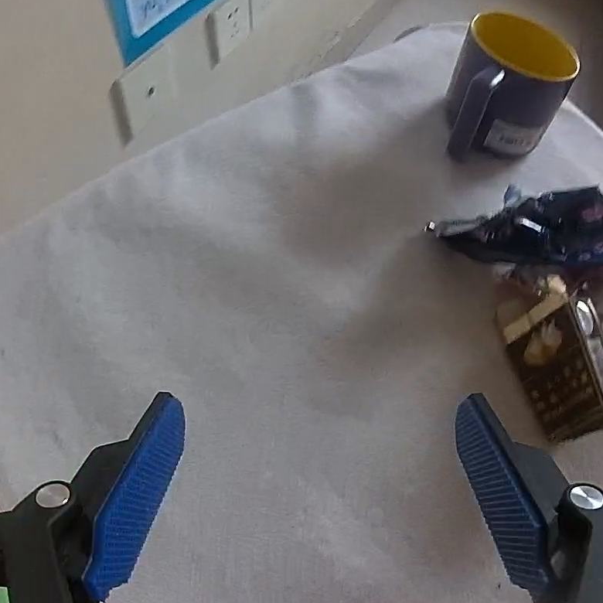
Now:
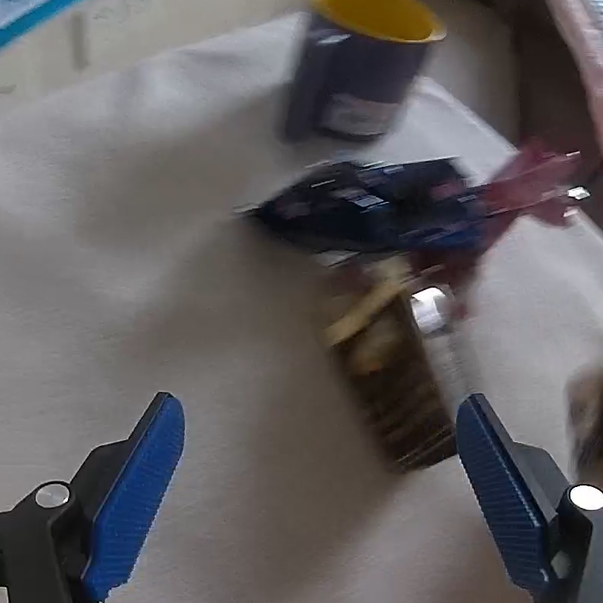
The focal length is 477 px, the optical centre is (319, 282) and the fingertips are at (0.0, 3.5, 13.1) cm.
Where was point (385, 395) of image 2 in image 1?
[547, 383]
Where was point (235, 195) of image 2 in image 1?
[418, 212]
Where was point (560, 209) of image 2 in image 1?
out of view
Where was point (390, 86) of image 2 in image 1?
[540, 114]
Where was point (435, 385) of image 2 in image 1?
[591, 377]
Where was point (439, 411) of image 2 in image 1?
[590, 397]
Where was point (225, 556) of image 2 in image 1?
[426, 510]
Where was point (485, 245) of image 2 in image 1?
out of view
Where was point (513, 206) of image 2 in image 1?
out of view
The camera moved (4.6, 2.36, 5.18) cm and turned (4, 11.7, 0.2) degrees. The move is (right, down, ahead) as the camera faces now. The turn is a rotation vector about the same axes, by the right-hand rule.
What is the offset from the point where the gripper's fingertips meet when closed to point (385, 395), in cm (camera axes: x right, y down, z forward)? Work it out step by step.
Same point in image 1: (547, 383)
Lens distortion: too large to triangulate
Depth ≈ 19.1 cm
Right of the camera = (x - centre x) · depth / focal length = (385 - 319) · 19.1 / 477 = 2.6 cm
Down from the camera = (y - centre y) · depth / focal length = (395 - 282) · 19.1 / 477 = 4.5 cm
From the fingertips = (right, down, depth) - fingertips = (2.6, 4.5, 19.1) - (0.0, 3.5, 13.1) = (2.6, 1.0, 6.0) cm
Between the fingers? no
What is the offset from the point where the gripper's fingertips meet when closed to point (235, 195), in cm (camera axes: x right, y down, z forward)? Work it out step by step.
Same point in image 1: (418, 212)
Lens distortion: small
With the camera's turn undone = (418, 212) rotated by (-4, -11.7, -0.2) degrees = (319, 247)
Disparity in x = 319 - 235 = 84 px
Pixels from centre = 319 - 319 = 0 px
Depth = (focal length · move right - pixels from centre · move ahead) / disparity = (477 · 4.6 - 0 · 5.18) / 84 = (2194.2 - 0) / 84 = 2194.2 / 84 = 26.1 cm
Right of the camera ≈ -4.7 cm
Down from the camera ≈ -4.9 cm
From the fingertips = (right, down, depth) - fingertips = (-4.7, -4.9, 26.1) - (0.0, 3.5, 13.1) = (-4.7, -8.4, 13.0) cm
Between the fingers? no
